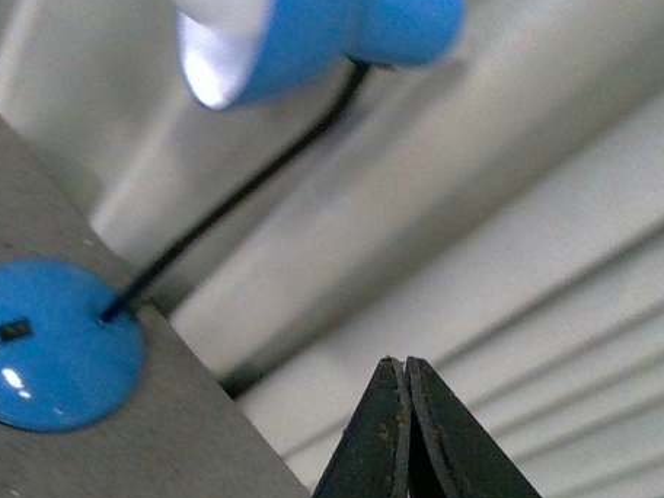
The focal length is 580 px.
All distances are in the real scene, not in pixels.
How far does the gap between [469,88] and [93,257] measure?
0.36 meters

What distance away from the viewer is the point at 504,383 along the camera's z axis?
0.38m

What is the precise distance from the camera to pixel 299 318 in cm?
47.5

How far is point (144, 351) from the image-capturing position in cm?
49.6

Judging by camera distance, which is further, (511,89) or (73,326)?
(73,326)

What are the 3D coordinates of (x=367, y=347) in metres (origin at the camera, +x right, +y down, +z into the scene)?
(0.026, 0.073, 0.431)

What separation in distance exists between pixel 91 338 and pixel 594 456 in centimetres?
36.6

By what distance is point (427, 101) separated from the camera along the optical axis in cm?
33.8

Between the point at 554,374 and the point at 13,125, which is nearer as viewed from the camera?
the point at 554,374

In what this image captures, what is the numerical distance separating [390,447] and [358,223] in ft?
1.06

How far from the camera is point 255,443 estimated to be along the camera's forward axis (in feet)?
1.69

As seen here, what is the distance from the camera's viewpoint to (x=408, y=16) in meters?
0.26

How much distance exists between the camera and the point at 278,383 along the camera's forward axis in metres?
0.51

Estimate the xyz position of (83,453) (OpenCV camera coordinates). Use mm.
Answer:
(-178, 147, 416)

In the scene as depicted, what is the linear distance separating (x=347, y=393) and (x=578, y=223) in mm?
222

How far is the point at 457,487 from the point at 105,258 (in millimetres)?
506

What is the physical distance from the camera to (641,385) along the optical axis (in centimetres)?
33.7

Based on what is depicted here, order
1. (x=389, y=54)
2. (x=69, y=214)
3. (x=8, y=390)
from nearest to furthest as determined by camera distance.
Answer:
1. (x=389, y=54)
2. (x=8, y=390)
3. (x=69, y=214)

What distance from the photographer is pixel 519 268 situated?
34.4 cm

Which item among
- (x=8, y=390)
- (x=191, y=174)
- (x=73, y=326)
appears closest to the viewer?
(x=8, y=390)

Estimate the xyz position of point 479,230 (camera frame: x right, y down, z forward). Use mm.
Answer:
(97, -12, 379)

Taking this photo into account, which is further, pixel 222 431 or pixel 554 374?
pixel 222 431

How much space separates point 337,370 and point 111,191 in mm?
254
